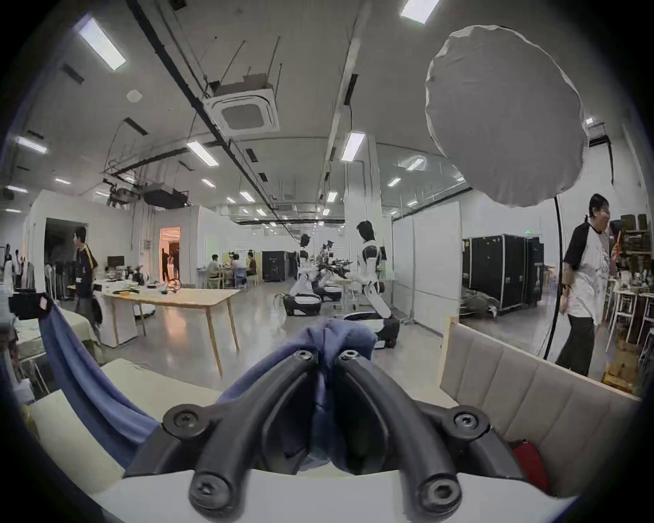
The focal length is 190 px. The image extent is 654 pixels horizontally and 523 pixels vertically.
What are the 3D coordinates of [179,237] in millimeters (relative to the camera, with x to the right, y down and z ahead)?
(-5338, -871, 5640)

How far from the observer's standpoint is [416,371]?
5.079 ft

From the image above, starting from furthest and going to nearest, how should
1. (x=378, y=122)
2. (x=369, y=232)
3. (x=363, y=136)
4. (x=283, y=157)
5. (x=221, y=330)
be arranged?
1. (x=283, y=157)
2. (x=378, y=122)
3. (x=363, y=136)
4. (x=221, y=330)
5. (x=369, y=232)

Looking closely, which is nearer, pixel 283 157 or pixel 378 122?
pixel 378 122

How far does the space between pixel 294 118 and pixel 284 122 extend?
33.3 centimetres

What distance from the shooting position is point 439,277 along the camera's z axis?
2.318 m

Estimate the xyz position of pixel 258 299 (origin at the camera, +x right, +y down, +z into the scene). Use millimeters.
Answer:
(-1830, 1006, 4913)

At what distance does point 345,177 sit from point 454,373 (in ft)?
19.476

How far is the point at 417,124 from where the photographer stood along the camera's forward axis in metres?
4.399

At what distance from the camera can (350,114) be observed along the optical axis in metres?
4.262

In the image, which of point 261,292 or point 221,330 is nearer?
point 221,330

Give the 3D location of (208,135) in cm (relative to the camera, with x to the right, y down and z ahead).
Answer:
(-321.2, -341.7, 385.0)

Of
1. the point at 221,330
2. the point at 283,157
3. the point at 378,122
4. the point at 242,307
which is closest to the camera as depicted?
the point at 221,330

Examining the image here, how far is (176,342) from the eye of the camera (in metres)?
2.005

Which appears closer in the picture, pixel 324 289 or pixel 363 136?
pixel 363 136

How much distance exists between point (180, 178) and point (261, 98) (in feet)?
19.786

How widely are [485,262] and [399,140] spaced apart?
191.97 inches

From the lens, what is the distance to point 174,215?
220.00 inches

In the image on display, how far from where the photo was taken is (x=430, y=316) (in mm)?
2494

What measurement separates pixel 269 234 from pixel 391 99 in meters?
6.464

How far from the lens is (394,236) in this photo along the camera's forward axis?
3.682 m

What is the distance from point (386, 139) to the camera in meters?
5.471

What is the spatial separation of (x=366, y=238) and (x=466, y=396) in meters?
1.966
